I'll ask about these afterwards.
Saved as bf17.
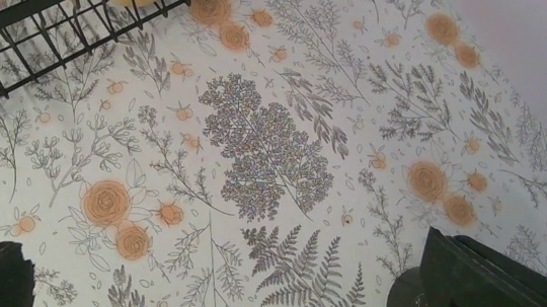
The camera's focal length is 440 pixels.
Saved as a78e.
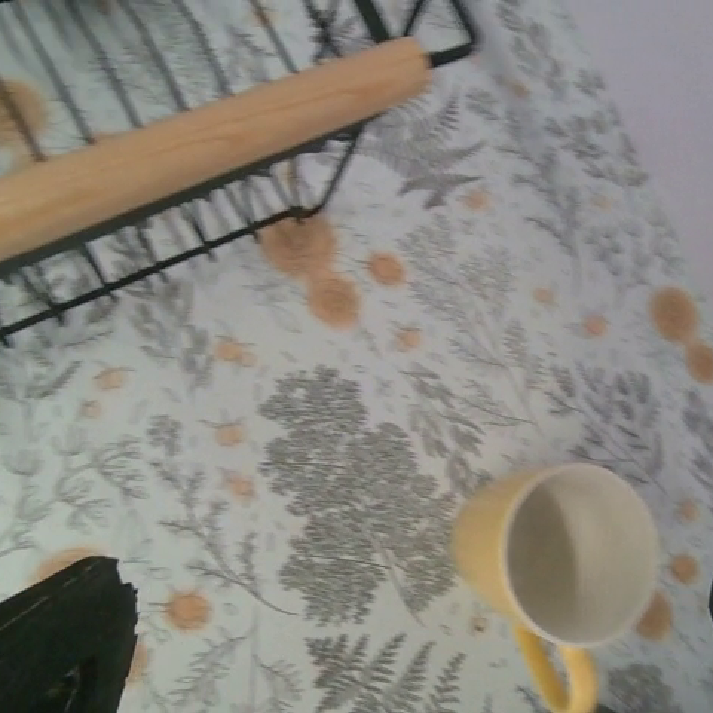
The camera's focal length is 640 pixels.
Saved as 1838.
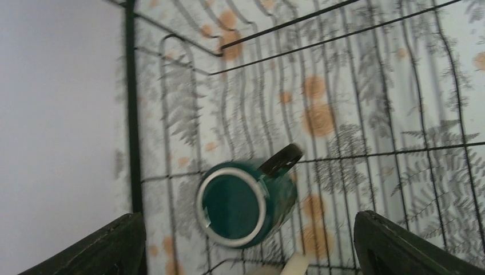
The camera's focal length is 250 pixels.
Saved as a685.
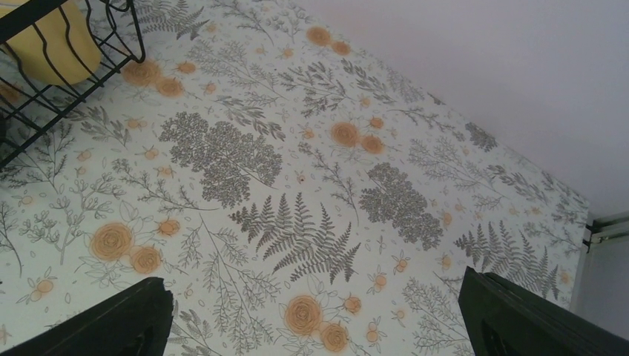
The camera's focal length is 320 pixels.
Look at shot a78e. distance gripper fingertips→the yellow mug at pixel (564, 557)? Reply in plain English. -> The distance separating the yellow mug at pixel (564, 557) from the fingertips is 259 millimetres.
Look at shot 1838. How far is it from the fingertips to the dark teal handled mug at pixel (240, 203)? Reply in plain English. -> Straight-line range from the fingertips to the dark teal handled mug at pixel (240, 203): 132 millimetres.
